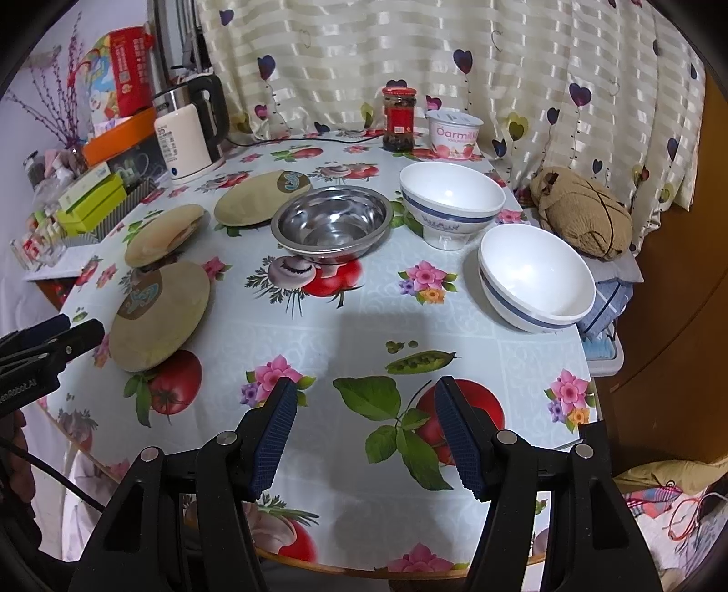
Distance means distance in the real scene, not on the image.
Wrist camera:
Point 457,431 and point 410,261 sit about 21.6 cm from each other.
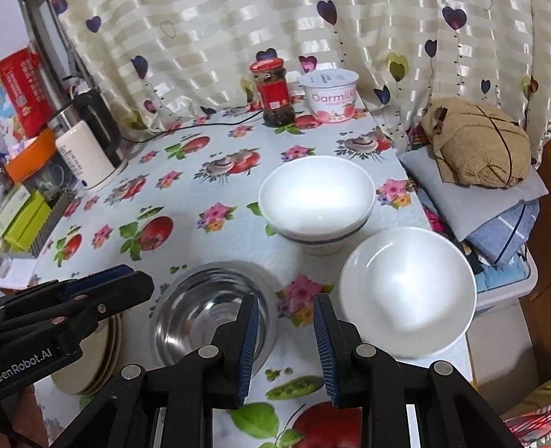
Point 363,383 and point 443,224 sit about 58.9 cm from each other.
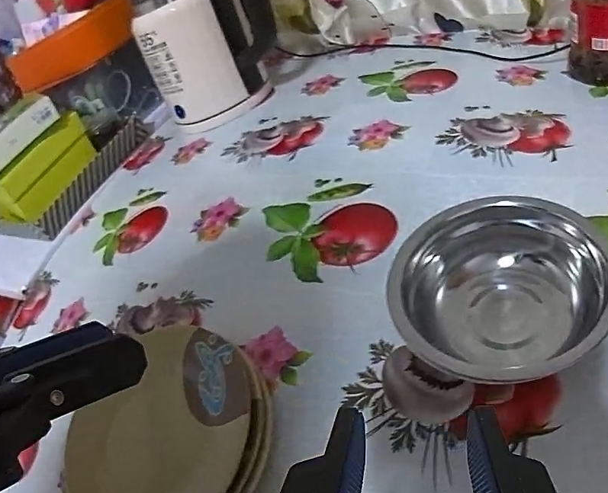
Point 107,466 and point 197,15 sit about 46.9 cm from each other.
